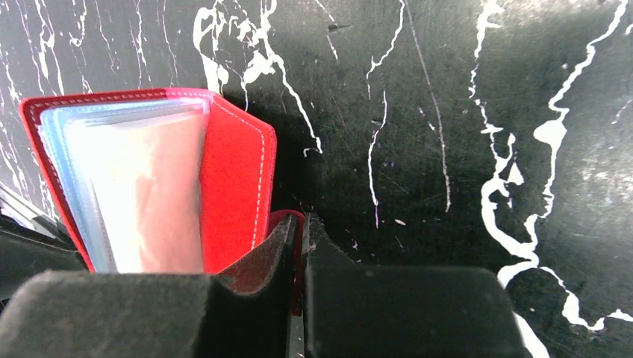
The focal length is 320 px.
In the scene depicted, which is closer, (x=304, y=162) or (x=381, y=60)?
(x=381, y=60)

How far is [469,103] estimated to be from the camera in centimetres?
10.0

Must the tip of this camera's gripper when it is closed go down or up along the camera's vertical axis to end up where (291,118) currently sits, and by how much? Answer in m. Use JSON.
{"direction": "up", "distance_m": 0.045}

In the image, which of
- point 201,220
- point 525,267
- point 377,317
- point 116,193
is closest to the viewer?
point 377,317

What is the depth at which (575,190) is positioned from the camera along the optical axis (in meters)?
0.09

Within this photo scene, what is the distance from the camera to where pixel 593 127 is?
85 mm

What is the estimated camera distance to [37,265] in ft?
0.50

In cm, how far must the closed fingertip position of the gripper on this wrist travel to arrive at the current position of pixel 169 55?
11.5

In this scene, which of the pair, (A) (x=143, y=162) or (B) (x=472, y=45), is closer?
(B) (x=472, y=45)

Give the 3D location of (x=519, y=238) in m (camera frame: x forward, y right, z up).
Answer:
(0.104, 0.066, -0.018)

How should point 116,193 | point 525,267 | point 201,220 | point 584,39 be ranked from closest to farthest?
point 584,39
point 525,267
point 116,193
point 201,220

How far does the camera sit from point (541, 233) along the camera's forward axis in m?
0.10

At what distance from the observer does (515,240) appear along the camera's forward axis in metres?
0.10

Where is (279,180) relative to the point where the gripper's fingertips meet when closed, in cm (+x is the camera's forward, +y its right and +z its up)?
(0.7, -1.0, 1.9)

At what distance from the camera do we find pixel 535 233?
3.96 inches

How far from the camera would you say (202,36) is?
156 mm

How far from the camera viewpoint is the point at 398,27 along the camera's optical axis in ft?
0.34

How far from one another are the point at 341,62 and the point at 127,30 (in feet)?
0.48

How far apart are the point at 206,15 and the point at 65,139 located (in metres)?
0.08

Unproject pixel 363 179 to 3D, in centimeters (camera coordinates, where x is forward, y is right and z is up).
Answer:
(13.0, 1.8, 0.1)

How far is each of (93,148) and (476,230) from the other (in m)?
0.14

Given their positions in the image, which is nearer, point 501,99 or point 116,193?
point 501,99

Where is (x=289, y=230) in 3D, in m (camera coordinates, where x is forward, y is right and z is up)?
(0.118, -0.010, -0.017)

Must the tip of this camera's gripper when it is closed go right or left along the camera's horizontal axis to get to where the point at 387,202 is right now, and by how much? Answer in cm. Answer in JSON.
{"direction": "right", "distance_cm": 3.5}

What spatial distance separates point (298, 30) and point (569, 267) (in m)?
0.12

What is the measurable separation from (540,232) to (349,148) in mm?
70

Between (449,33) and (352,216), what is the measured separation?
0.252ft
